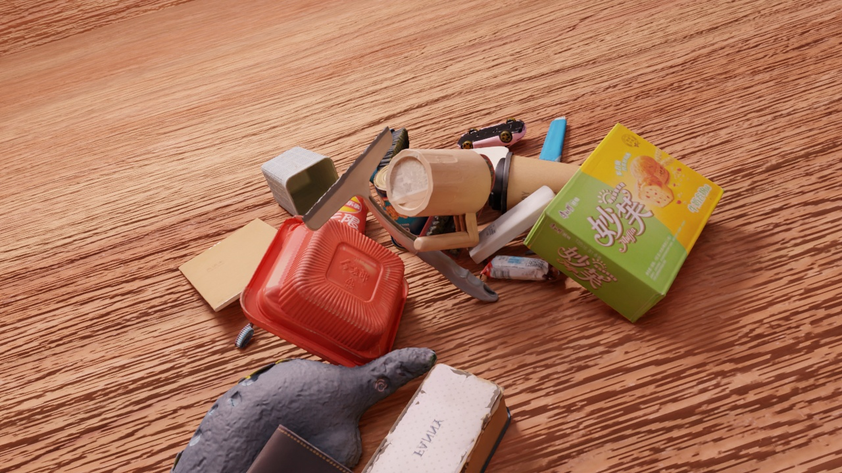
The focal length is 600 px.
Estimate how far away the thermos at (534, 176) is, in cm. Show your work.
Edges: (494, 168), (578, 168)
Physical size across the line of sight ≈ 11.8 cm
Apparent size = 578 − 494 = 84 px
Depth = focal length × physical size / apparent size = 600 × 11.8 / 84 = 84.3 cm
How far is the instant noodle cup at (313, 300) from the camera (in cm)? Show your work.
Edges: (261, 259), (398, 327)
Physical size across the line of sight ≈ 17.8 cm
Apparent size = √((398 − 261)² + (327 − 259)²) = 153 px
Depth = focal length × physical size / apparent size = 600 × 17.8 / 153 = 69.8 cm
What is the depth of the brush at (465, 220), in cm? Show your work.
Edges: (488, 158), (419, 250)
Physical size across the line of sight ≈ 15.8 cm
Apparent size = √((488 − 419)² + (250 − 158)²) = 115 px
Depth = focal length × physical size / apparent size = 600 × 15.8 / 115 = 82.4 cm
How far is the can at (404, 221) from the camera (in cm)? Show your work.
Edges: (374, 175), (421, 235)
Physical size across the line of sight ≈ 10.9 cm
Apparent size = √((421 − 374)² + (235 − 175)²) = 76 px
Depth = focal length × physical size / apparent size = 600 × 10.9 / 76 = 86.1 cm
